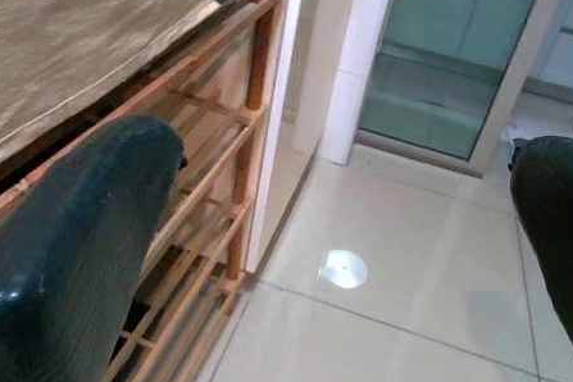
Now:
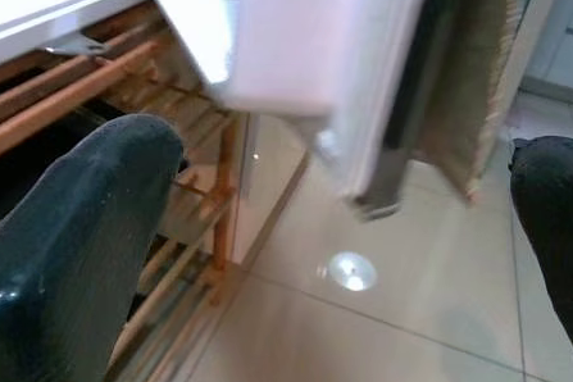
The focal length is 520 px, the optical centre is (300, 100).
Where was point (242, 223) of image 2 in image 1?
[257, 232]
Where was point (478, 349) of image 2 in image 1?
[492, 352]
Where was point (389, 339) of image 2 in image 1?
[403, 344]
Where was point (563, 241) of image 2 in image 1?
on the gripper
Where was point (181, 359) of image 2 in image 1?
[197, 371]
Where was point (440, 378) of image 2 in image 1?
out of view
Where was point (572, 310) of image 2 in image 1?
on the gripper
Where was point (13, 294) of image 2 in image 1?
on the gripper
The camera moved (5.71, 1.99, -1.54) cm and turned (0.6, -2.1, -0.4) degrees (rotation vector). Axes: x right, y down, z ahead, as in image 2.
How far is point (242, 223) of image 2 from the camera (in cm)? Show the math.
Same point in image 1: (257, 232)
Lens distortion: small
With the camera's turn undone = (257, 232) rotated by (-0.6, 2.1, 0.4) degrees = (275, 237)
Shift in x = 275 - 242 = 33 px
Pixels from centre = 275 - 300 = -25 px
Depth = (focal length · move right - pixels from centre · move ahead) / shift = (520 · 5.71 - (-25) · (-1.54)) / 33 = (2969.2 - 38.5) / 33 = 2930.7 / 33 = 88.8 cm
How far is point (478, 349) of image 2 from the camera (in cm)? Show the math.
Same point in image 1: (492, 352)
Lens distortion: small
With the camera's turn undone = (492, 352) rotated by (-0.6, 2.1, 0.4) degrees = (513, 364)
Shift in x = 513 - 478 = 35 px
Pixels from centre = 513 - 300 = 213 px
Depth = (focal length · move right - pixels from centre · move ahead) / shift = (520 · 5.71 - 213 · (-1.54)) / 35 = (2969.2 - (-328.02)) / 35 = 3297.22 / 35 = 94.2 cm
